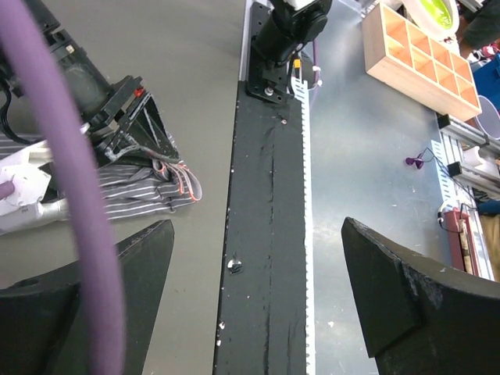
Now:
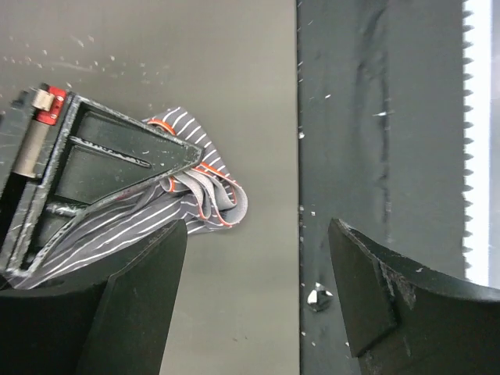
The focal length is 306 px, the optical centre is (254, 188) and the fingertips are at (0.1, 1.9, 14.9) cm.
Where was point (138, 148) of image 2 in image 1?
[157, 135]
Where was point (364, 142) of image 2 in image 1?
[262, 182]
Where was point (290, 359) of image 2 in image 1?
[212, 307]
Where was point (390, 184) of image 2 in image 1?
[273, 204]
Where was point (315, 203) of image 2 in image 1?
[236, 207]
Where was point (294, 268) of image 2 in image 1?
[221, 244]
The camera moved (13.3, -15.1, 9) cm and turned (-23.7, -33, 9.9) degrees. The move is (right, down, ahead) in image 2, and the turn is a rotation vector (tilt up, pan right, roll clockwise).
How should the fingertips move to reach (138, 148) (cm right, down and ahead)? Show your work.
In image 1: (157, 135)
Lens distortion: small
With the camera's turn undone = (157, 135) rotated by (23.7, 33, -9.9) degrees = (318, -10)
Disparity in x = 318 - 138 = 180 px
Pixels from centre = 318 - 254 = 64 px
Depth = (focal length * move right - pixels from centre * move ahead) / disparity = (306 * 13.3 - 64 * 9) / 180 = (4069.8 - 576) / 180 = 3493.8 / 180 = 19.4 cm
Right of the camera = (x - centre x) * depth / focal length = (138 - 254) * 19.4 / 306 = -7.4 cm
Down from the camera = (y - centre y) * depth / focal length = (148 - 188) * 19.4 / 306 = -2.5 cm
From the fingertips = (right, down, depth) - fingertips = (-7.4, -2.5, 19.4) - (0.1, 1.9, 14.9) = (-7.5, -4.4, 4.5) cm
Between the fingers? no
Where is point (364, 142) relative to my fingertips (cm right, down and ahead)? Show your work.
In image 1: (262, 182)
Lens distortion: small
With the camera's turn undone = (262, 182) rotated by (23.7, 33, -9.9) degrees = (465, 4)
Disparity in y = 4 - 142 = -138 px
Pixels from centre = 4 - 188 = -184 px
Depth = (focal length * move down - pixels from centre * move ahead) / disparity = (306 * (-15.1) - (-184) * 9) / (-138) = (-4620.6 - (-1656)) / (-138) = -2964.6 / (-138) = 21.5 cm
Right of the camera = (x - centre x) * depth / focal length = (364 - 254) * 21.5 / 306 = 7.7 cm
Down from the camera = (y - centre y) * depth / focal length = (142 - 188) * 21.5 / 306 = -3.2 cm
From the fingertips = (right, down, depth) - fingertips = (7.7, -3.2, 21.5) - (0.1, 1.9, 14.9) = (7.6, -5.1, 6.6) cm
Between the fingers? no
